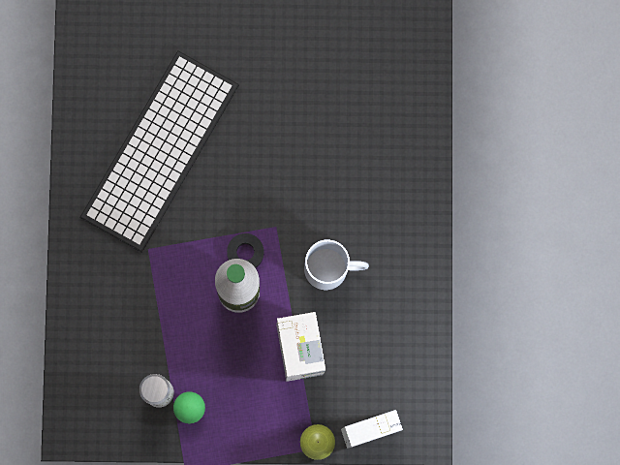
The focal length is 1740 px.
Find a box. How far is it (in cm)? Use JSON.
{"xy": [371, 428], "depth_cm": 298.6}
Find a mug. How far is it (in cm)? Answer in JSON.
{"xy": [329, 264], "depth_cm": 318.2}
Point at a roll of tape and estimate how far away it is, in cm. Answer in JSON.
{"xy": [249, 241], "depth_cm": 316.8}
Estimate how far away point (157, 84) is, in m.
3.224
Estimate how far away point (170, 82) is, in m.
3.208
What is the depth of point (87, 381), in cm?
314.7
